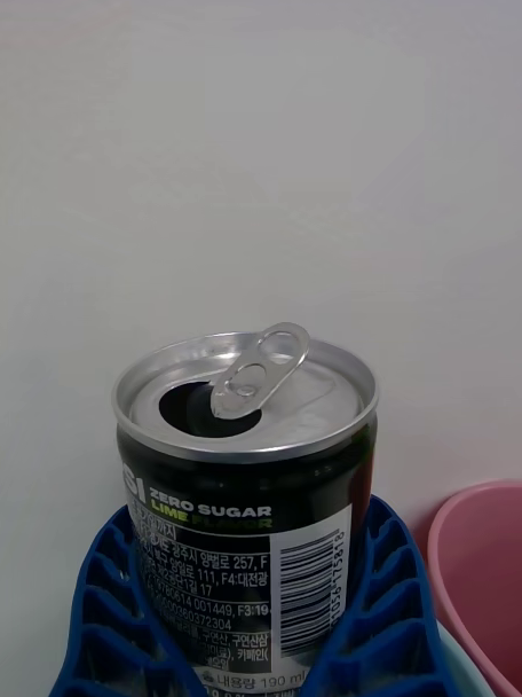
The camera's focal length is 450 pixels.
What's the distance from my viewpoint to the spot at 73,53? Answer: Approximately 12.9 cm.
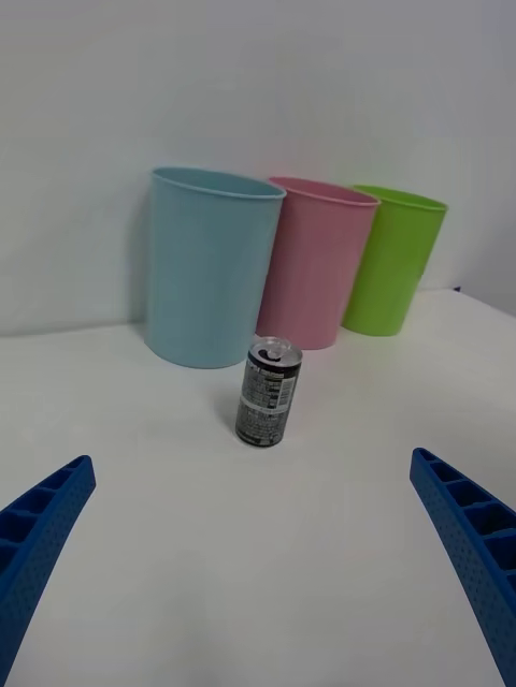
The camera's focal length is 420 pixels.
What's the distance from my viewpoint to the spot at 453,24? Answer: Approximately 67.3 cm.
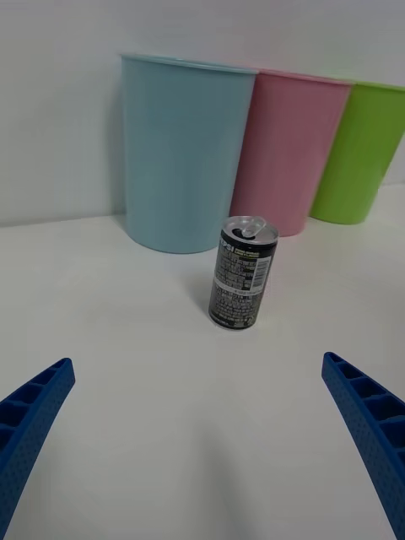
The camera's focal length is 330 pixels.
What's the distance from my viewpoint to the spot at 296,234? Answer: Approximately 54.9 cm.
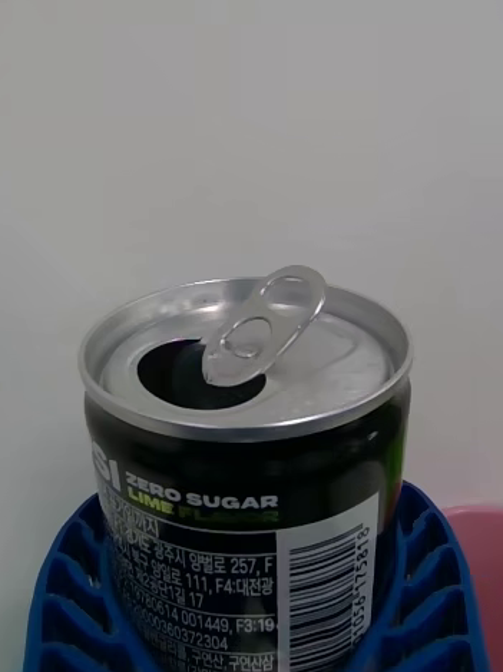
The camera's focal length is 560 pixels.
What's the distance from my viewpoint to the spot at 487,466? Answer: Approximately 32.8 cm.
